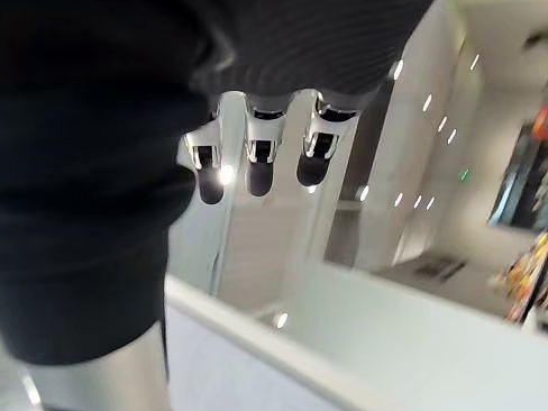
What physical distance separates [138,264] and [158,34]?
0.04 metres

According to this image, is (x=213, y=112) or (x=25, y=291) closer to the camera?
(x=25, y=291)

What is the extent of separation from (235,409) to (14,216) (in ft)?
2.55

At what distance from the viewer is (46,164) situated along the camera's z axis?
0.04 m

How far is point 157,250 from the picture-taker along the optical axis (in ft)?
0.20

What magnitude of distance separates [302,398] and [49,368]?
676 mm

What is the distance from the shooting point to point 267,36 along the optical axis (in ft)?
0.22

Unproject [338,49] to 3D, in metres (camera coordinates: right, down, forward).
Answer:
(0.013, -0.031, 0.070)

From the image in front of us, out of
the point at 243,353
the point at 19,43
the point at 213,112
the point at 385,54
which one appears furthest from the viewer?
the point at 243,353

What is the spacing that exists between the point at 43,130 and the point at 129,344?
0.04 m

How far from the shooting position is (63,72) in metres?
0.04

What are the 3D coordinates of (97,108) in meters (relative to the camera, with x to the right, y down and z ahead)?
(-0.023, -0.013, 0.044)

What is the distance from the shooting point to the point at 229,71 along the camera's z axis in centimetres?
7.3

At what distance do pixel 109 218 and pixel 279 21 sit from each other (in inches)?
1.81

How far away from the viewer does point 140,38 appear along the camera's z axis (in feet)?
0.15

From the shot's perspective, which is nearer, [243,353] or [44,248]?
[44,248]

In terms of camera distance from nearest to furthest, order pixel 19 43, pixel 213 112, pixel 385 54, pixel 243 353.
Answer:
pixel 19 43, pixel 385 54, pixel 213 112, pixel 243 353

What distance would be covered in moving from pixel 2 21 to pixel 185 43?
23 millimetres

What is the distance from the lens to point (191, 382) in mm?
754

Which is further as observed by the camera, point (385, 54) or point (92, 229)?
point (385, 54)

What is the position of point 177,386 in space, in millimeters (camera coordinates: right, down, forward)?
(-228, 429, 772)

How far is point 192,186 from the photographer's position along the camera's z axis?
0.210 feet

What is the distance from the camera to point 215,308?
2.624ft
